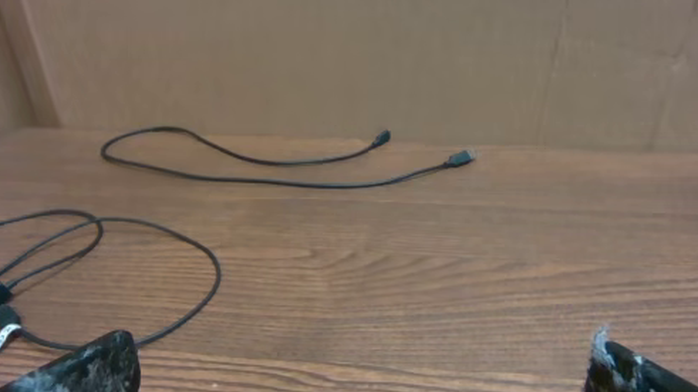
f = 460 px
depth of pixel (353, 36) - 56.2 centimetres
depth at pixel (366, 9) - 54.4 centimetres
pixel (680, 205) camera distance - 45.9 centimetres
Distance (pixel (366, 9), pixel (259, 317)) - 38.1 centimetres
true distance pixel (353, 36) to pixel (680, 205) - 40.8 centimetres
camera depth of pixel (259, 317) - 34.0 centimetres
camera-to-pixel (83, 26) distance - 59.8 centimetres
